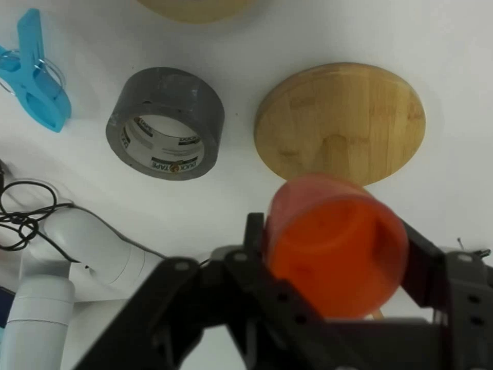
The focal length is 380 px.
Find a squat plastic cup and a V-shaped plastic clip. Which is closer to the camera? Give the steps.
Squat plastic cup: at (337, 252), depth ≈ 17.2 cm
V-shaped plastic clip: at (36, 88), depth ≈ 33.3 cm
Compare the depths: 17.2 < 33.3
Answer: squat plastic cup
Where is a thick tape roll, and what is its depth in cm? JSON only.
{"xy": [174, 92], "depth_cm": 30.4}
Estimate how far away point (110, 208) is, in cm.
52.6
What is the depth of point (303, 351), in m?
0.075
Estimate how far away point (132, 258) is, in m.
0.580
